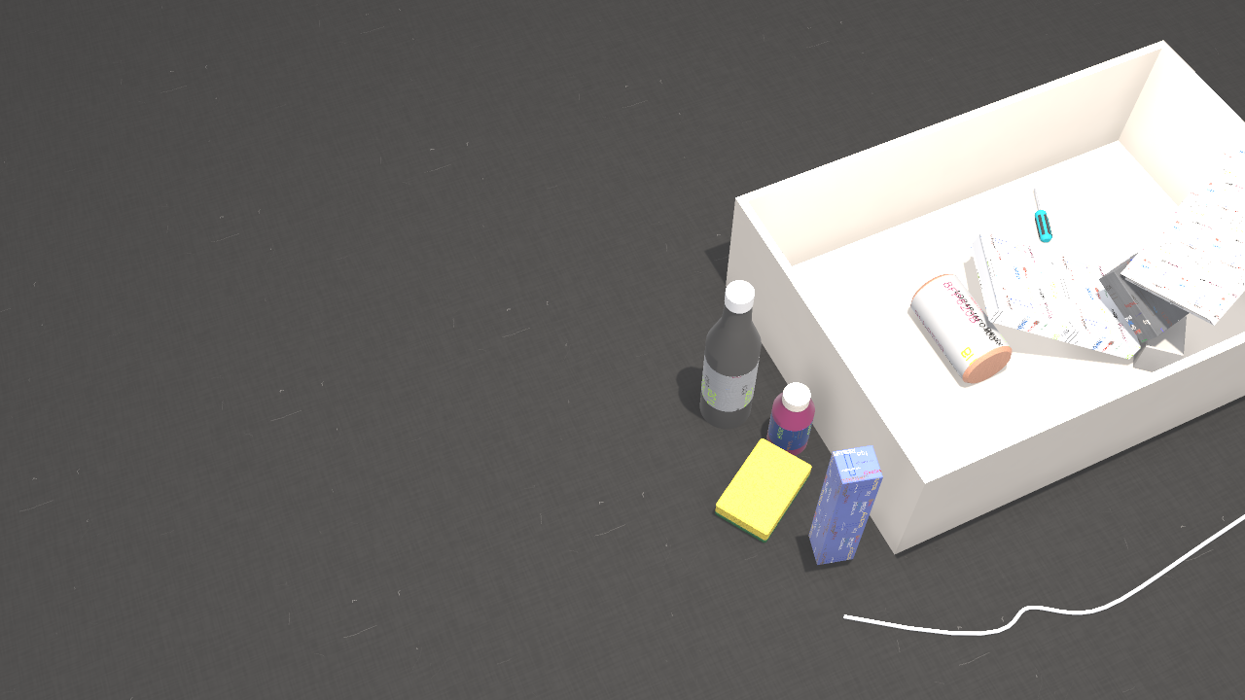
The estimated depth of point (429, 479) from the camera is 1.43m.
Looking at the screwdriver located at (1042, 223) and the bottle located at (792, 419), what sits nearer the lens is the bottle.
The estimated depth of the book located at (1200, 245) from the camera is 1.39m.
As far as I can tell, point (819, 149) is 1.70m from the camera.
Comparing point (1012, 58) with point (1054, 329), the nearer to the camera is point (1054, 329).
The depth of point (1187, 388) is 1.37m.
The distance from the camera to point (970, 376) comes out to 1.47m.
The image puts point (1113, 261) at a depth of 1.60m.
